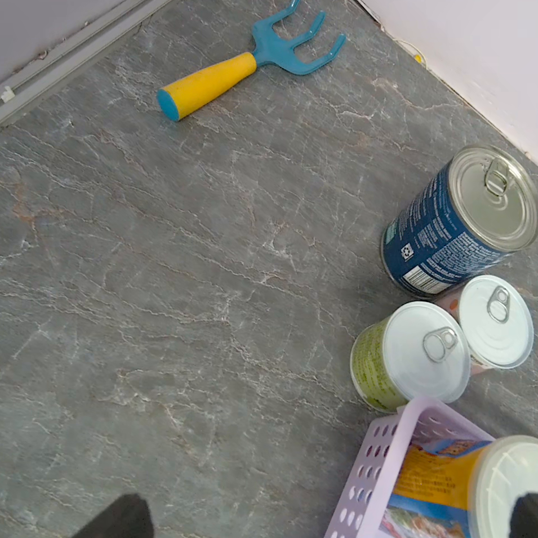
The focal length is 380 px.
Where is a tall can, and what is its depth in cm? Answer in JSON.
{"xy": [471, 220], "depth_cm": 27.2}
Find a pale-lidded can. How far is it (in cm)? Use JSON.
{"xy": [411, 354], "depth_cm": 27.9}
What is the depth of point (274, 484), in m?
0.279
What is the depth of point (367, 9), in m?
0.484
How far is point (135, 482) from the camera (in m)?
0.251
